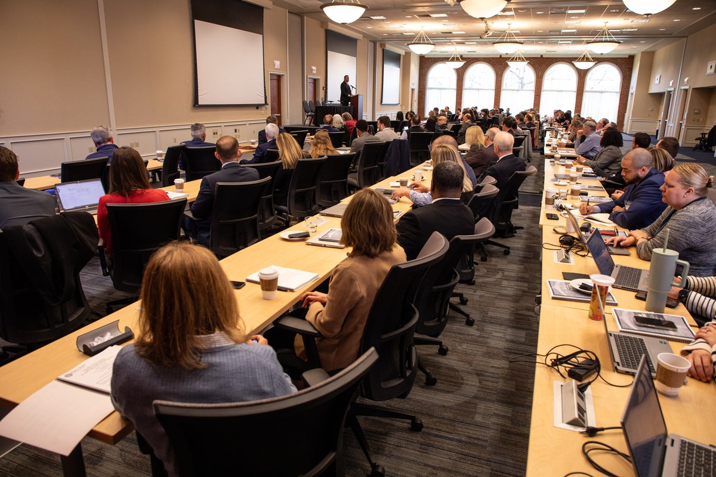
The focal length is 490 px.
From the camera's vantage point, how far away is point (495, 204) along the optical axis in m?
4.89

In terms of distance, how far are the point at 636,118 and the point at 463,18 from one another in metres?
14.4

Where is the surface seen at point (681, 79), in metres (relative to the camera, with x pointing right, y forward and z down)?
(11.92, 17.86, -5.88)

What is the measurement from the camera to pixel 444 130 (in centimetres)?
1116

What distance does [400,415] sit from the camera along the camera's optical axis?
97.3 inches

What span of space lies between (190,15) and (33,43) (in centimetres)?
344

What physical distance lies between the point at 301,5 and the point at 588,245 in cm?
1131

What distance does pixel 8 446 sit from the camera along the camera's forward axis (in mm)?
2188

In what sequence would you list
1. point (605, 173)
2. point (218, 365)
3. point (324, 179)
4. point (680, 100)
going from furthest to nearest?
1. point (680, 100)
2. point (605, 173)
3. point (324, 179)
4. point (218, 365)

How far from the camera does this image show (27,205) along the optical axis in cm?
301

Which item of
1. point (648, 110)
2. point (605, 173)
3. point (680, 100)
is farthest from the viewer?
point (648, 110)

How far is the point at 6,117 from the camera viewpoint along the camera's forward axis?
21.0 feet

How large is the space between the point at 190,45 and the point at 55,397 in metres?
9.48

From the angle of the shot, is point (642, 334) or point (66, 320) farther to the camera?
point (66, 320)

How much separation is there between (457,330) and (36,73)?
6.75m

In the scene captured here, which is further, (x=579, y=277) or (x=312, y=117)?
(x=312, y=117)

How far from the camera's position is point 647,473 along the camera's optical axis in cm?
108

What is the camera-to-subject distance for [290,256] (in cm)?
275

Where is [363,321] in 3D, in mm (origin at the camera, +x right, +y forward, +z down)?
(21, 2000, 341)

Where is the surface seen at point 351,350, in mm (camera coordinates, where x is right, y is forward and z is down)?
(-26, 2039, 473)

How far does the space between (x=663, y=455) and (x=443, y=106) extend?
90.0ft

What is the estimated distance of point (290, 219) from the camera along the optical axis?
6.07 metres

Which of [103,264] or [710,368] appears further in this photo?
[103,264]
